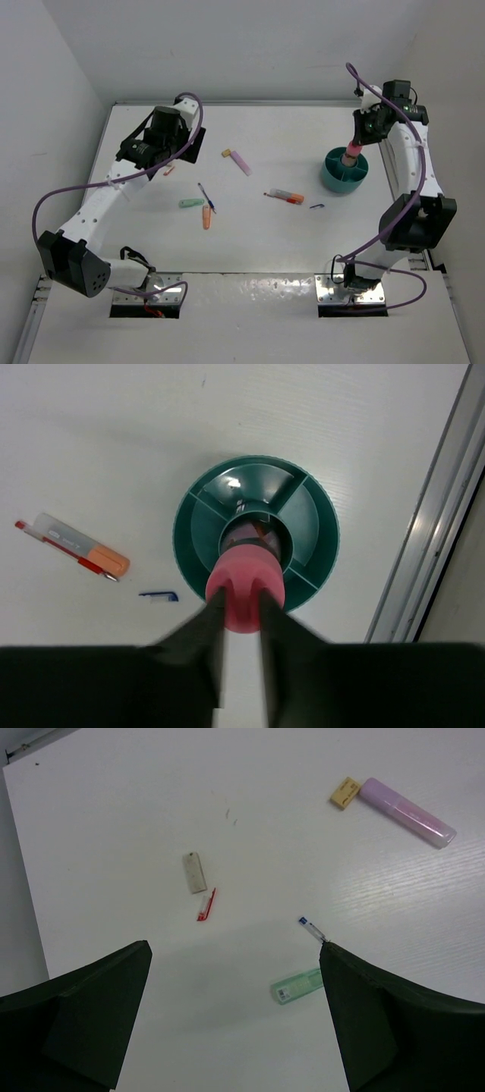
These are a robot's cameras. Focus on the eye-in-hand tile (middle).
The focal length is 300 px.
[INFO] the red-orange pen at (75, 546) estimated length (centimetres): 12.6
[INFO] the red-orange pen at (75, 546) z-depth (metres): 0.362
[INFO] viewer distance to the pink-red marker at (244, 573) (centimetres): 14.1
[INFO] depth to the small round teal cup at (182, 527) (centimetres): 27.8
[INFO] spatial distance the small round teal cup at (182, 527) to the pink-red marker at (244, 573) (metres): 0.152
